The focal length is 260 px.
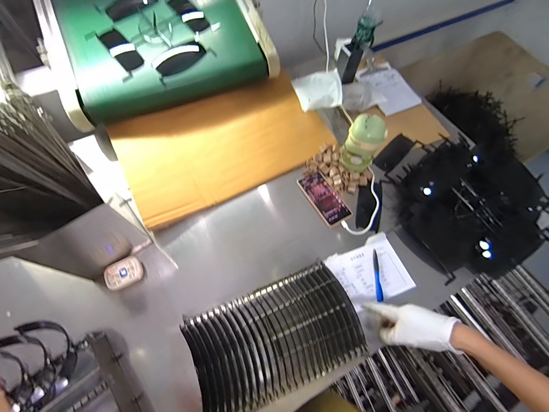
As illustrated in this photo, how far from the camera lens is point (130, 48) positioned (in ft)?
2.35

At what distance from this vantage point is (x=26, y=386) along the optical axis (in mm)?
437

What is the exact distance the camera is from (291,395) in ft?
1.60

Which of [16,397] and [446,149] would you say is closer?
[16,397]

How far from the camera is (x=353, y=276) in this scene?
23.77 inches

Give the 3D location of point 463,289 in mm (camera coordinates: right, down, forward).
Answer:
(479, 211, 656)

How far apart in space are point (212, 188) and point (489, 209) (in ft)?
2.30

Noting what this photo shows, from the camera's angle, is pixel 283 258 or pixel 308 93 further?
pixel 308 93

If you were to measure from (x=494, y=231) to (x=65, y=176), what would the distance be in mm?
938

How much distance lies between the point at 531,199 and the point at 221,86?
2.962 feet

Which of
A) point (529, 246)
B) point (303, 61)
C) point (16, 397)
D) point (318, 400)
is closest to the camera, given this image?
point (16, 397)

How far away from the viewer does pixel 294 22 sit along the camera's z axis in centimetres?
102.0

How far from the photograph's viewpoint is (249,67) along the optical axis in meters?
0.78

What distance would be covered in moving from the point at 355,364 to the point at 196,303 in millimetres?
369

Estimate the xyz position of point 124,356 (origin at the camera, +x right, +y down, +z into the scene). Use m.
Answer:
(-0.309, 0.310, 0.534)

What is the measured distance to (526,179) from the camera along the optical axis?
2.160 ft

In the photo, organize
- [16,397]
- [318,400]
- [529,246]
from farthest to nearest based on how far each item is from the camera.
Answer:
[529,246] → [318,400] → [16,397]

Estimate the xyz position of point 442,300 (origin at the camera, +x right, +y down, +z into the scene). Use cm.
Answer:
(44.1, 24.8, 67.9)

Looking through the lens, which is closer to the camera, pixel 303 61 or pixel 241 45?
pixel 241 45

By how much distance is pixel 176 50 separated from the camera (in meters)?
0.74

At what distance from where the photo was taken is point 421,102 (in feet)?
2.80

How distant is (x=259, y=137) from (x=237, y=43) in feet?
0.93

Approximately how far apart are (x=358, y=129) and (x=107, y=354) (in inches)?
28.08
